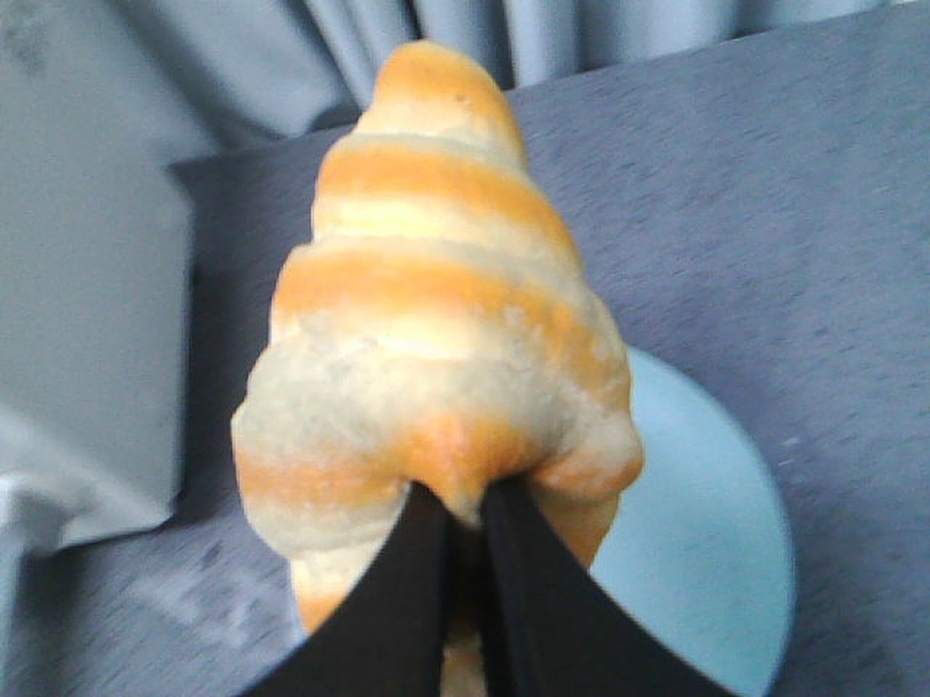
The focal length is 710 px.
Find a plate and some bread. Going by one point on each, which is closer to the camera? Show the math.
Plate: at (695, 558), depth: about 30.1 cm
Bread: at (443, 355), depth: about 10.7 cm
Comparison: 10.7 < 30.1
Closer: bread
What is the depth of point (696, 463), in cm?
32.0
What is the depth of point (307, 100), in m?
0.522
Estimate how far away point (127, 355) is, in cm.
29.9
